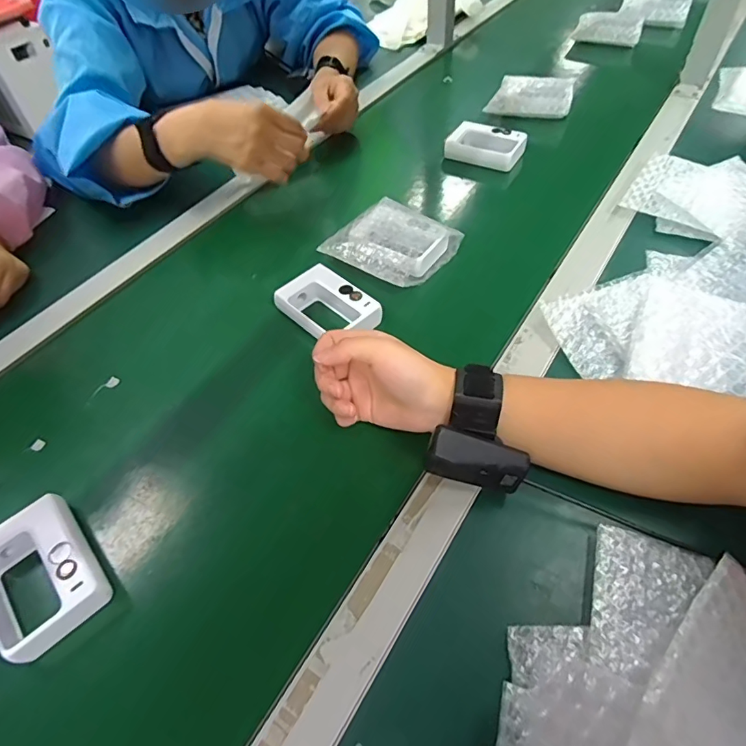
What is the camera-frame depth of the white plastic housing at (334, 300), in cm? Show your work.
Edge pixels: (297, 276), (374, 328)
Real size across the line of sight ≈ 9.3 cm
Size in pixels = √((374 − 297)² + (328 − 276)²) = 93 px
Focal length ≈ 480 px
Depth = focal length × real size / size in pixels = 480 × 9.3 / 93 = 48.0 cm
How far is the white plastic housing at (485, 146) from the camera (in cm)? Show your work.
Edge pixels: (446, 138), (523, 154)
Real size across the line of sight ≈ 10.9 cm
Size in pixels = √((523 − 446)² + (154 − 138)²) = 79 px
Depth = focal length × real size / size in pixels = 480 × 10.9 / 79 = 66.2 cm
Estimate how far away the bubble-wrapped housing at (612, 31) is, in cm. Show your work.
Edge pixels: (577, 24), (642, 32)
Real size across the line of sight ≈ 12.0 cm
Size in pixels = √((642 − 577)² + (32 − 24)²) = 65 px
Depth = focal length × real size / size in pixels = 480 × 12.0 / 65 = 88.6 cm
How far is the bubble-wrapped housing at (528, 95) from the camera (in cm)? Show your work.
Edge pixels: (492, 96), (572, 101)
Real size across the line of sight ≈ 12.1 cm
Size in pixels = √((572 − 492)² + (101 − 96)²) = 80 px
Depth = focal length × real size / size in pixels = 480 × 12.1 / 80 = 72.6 cm
